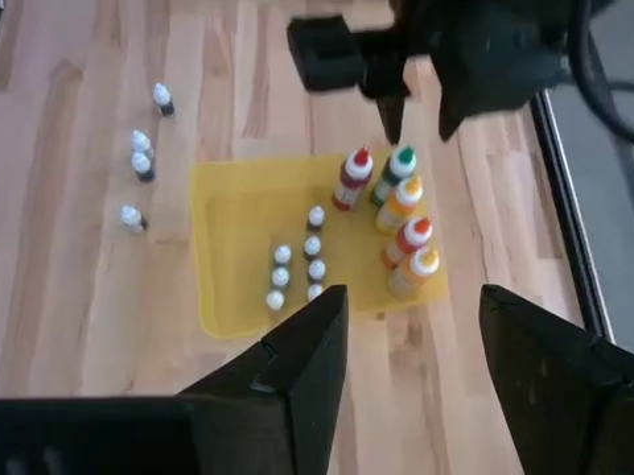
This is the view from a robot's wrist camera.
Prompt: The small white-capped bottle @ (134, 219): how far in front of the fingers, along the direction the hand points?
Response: Roughly 32.9cm.

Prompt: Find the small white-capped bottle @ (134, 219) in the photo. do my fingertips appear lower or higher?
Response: In the photo, the fingertips appear lower than the small white-capped bottle @ (134, 219).

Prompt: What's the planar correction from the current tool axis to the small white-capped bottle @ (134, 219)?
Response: Move 27.0cm to the left and 8.6cm down.

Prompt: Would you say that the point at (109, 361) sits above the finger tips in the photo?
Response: No.

